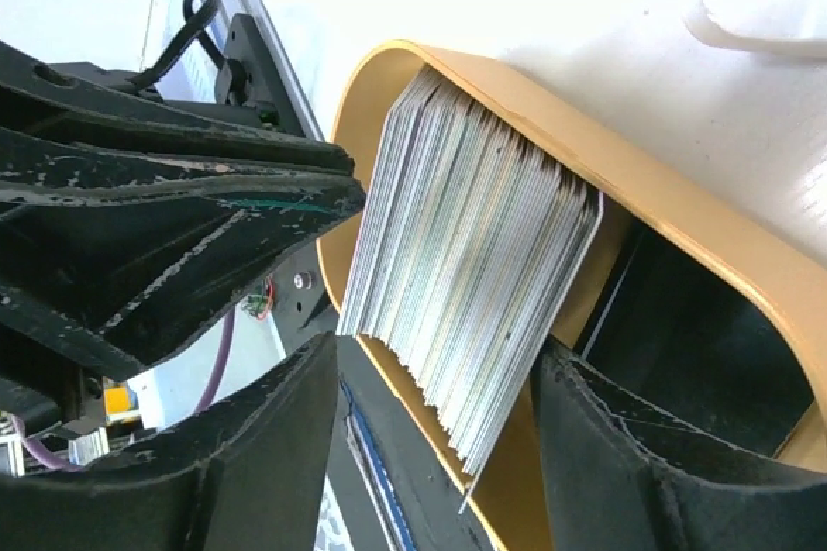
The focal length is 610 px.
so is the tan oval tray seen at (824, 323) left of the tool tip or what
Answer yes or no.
No
